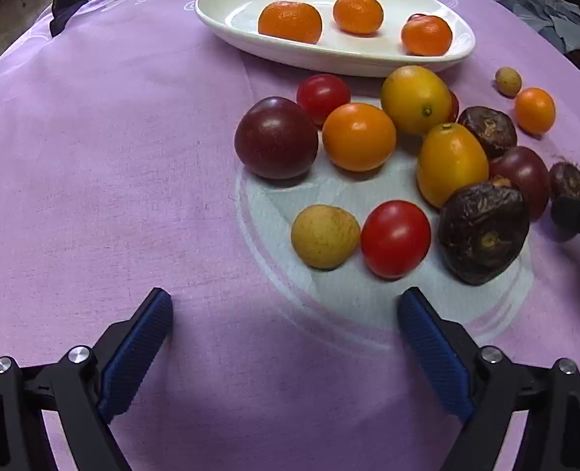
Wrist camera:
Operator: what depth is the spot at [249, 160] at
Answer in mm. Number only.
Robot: 132
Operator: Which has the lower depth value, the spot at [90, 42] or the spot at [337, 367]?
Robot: spot at [337, 367]
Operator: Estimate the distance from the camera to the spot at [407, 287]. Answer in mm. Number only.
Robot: 122
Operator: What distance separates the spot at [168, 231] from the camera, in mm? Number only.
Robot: 134
